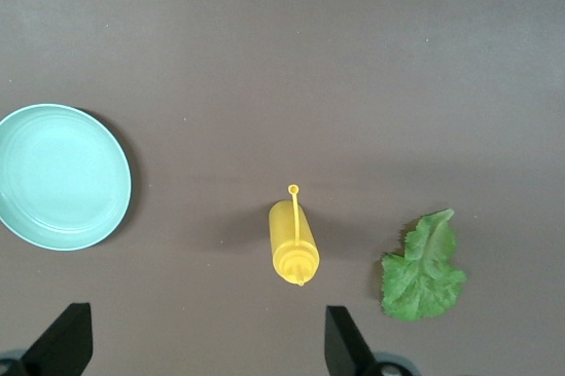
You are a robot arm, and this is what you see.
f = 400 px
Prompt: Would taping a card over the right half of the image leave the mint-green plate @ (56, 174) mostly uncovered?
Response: yes

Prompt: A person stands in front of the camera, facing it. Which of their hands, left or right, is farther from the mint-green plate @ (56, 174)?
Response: left

